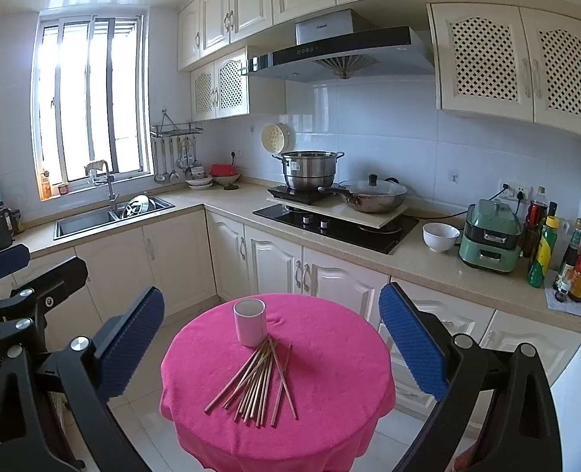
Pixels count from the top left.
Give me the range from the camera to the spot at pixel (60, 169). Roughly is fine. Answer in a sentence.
The spot at pixel (60, 169) appears at a camera distance of 133cm.
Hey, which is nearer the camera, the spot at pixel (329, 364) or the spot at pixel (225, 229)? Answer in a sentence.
Measured from the camera, the closer of the spot at pixel (329, 364) and the spot at pixel (225, 229) is the spot at pixel (329, 364).
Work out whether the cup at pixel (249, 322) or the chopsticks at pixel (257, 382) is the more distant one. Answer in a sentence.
Depth comparison of the cup at pixel (249, 322) and the chopsticks at pixel (257, 382): the farther is the cup.
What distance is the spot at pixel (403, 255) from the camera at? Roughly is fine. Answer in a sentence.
From where the picture was taken, the spot at pixel (403, 255) is about 93cm away.
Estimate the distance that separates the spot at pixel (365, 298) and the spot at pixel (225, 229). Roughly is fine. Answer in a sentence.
The vector from the spot at pixel (365, 298) to the spot at pixel (225, 229) has a length of 90cm.
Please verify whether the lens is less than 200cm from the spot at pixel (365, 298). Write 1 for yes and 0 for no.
1
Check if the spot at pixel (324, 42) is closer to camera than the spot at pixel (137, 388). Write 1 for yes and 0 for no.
1
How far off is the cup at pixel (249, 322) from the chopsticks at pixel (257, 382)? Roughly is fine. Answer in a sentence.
distance from the chopsticks at pixel (257, 382) to the cup at pixel (249, 322) is roughly 15cm
